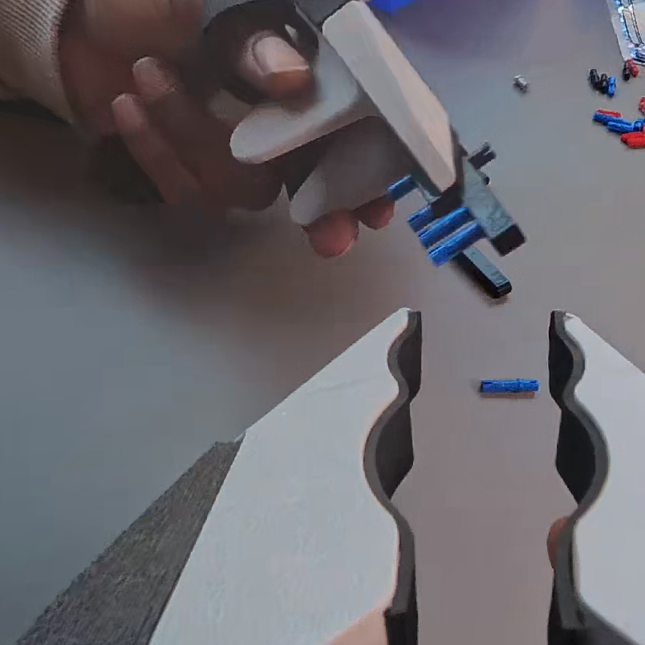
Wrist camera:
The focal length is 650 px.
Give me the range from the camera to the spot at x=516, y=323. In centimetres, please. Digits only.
28.1

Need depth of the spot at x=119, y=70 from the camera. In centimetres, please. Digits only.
30.3

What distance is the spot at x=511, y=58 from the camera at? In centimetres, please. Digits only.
42.4

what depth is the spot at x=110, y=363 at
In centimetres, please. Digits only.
26.7

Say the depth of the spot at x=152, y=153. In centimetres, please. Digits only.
27.9

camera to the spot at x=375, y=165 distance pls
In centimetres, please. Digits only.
22.8

